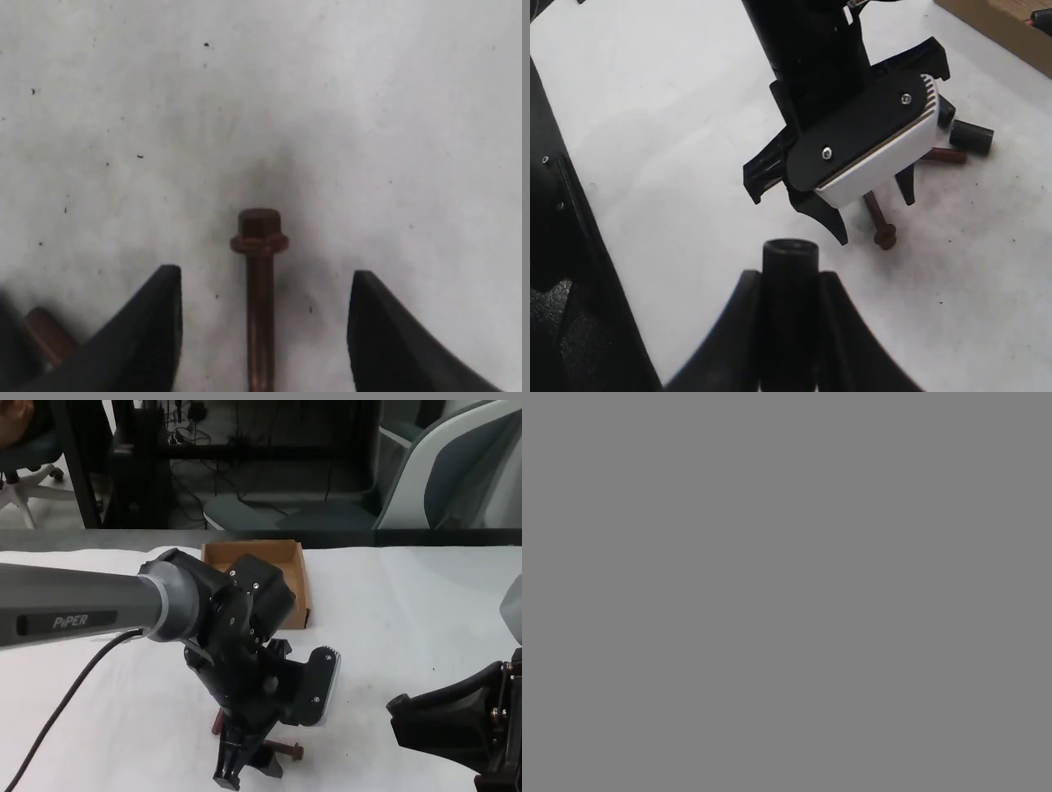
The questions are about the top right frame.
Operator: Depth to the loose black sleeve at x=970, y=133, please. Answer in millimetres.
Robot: Roughly 352 mm from the viewpoint.
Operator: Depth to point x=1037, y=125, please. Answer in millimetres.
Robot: Roughly 362 mm from the viewpoint.
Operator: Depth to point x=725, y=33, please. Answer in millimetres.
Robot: Roughly 517 mm from the viewpoint.
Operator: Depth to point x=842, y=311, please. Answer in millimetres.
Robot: Roughly 99 mm from the viewpoint.
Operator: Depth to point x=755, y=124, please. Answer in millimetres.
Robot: Roughly 438 mm from the viewpoint.
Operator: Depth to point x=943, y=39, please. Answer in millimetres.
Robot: Roughly 424 mm from the viewpoint.
